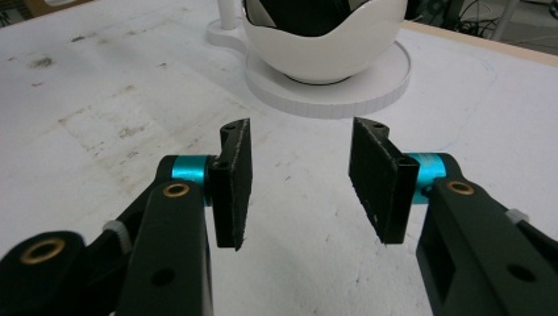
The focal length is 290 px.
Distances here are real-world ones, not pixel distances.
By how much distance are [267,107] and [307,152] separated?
0.067m

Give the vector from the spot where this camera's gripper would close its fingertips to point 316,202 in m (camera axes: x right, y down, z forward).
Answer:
(0.016, 0.023, 0.075)

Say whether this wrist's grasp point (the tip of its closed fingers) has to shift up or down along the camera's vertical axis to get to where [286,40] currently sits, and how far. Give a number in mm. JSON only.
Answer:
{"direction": "up", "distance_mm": 92}

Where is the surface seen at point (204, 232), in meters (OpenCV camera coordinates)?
(-0.016, 0.016, 0.062)

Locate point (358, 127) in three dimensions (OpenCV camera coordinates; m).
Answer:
(0.031, -0.012, 0.112)

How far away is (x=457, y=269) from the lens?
2.39 inches

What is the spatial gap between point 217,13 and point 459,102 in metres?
0.351

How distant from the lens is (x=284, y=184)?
0.199 meters

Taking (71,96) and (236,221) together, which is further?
(71,96)

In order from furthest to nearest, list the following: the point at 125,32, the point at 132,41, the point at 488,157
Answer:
1. the point at 125,32
2. the point at 132,41
3. the point at 488,157

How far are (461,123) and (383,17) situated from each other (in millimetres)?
108

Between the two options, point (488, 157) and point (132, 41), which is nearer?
point (488, 157)

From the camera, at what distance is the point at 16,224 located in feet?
0.615

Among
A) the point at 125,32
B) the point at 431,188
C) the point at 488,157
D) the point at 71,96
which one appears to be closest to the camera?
the point at 431,188

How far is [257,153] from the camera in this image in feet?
0.727

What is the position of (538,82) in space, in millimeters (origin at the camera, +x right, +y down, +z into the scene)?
(243, -70, 265)

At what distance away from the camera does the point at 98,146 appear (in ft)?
0.774

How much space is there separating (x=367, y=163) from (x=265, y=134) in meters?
0.142

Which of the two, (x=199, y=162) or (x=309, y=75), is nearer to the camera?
(x=199, y=162)

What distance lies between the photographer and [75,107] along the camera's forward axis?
27.8 cm

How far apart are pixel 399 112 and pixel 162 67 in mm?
255

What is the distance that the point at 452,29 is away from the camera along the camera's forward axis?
5.228 ft

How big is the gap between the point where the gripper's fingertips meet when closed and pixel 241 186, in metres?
0.029

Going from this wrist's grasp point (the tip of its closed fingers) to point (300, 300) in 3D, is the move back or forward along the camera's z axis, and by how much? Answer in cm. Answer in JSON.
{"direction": "forward", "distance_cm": 3.5}

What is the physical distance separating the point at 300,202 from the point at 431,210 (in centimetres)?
11.6

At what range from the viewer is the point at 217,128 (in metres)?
0.244

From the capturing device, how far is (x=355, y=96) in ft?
0.797
